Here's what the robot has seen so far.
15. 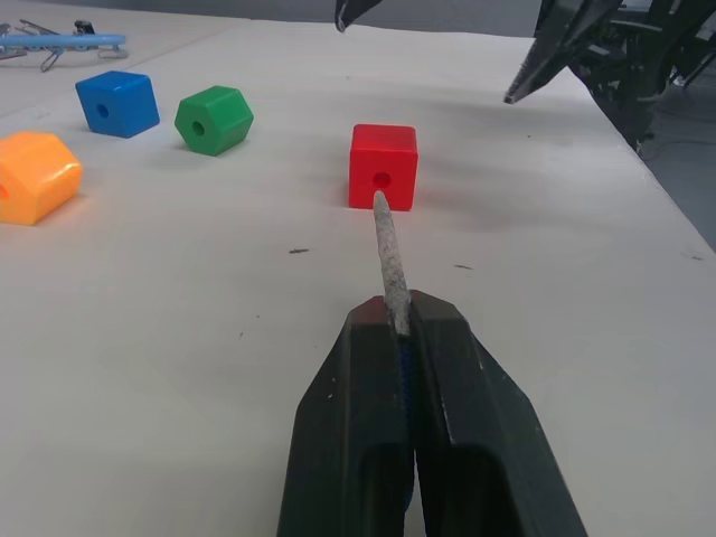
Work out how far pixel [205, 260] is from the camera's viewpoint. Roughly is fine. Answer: approximately 17 centimeters
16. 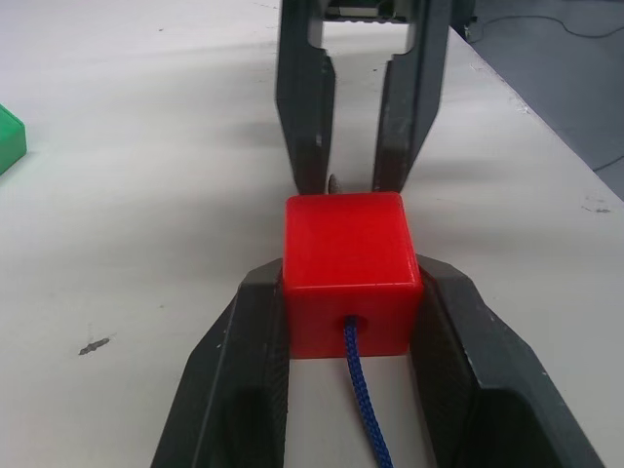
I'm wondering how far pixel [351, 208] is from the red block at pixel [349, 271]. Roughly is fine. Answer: approximately 2 centimeters
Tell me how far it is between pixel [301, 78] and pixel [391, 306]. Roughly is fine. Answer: approximately 6 centimeters
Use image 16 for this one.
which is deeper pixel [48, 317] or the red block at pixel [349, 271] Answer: pixel [48, 317]
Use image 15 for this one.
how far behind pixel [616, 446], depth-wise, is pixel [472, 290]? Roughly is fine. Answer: approximately 5 centimeters
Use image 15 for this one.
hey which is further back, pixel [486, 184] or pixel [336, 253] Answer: pixel [486, 184]
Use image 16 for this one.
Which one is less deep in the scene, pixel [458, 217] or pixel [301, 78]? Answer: pixel [301, 78]
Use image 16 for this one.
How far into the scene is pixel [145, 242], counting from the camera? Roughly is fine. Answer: approximately 13 centimeters
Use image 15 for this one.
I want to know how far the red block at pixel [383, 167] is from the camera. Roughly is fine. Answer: approximately 19 centimeters
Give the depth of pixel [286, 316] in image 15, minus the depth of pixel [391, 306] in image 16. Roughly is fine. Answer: 6 centimeters
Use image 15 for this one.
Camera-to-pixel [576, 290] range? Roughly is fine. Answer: approximately 16 centimeters
